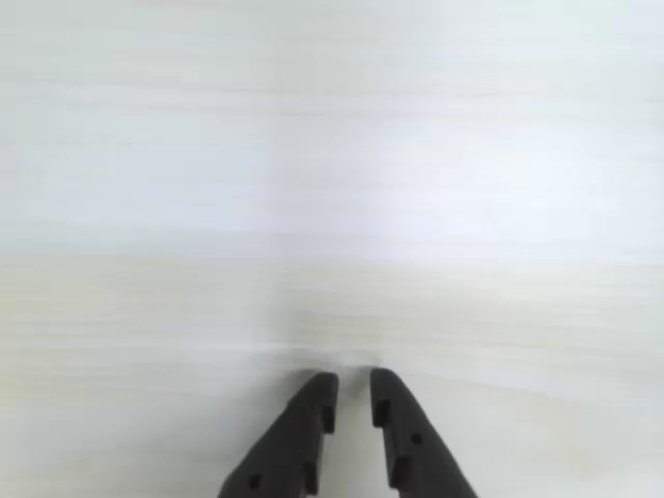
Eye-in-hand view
Operator: Tell me the distance from the camera to the point at (23, 266). A rough figure will do.
Robot: 119 mm
Operator: So how far is the point at (378, 294) from the point at (232, 450)? A rough figure will do.
Robot: 71 mm
Operator: Estimate how far the point at (23, 266) lies from the point at (455, 99) in the physical scene. A rough figure will do.
Robot: 150 mm
Operator: Distance of the point at (455, 99) from the lens? A rough figure will do.
Robot: 115 mm
Operator: Quick one: depth of the point at (232, 450)? A rough figure will do.
Robot: 119 mm
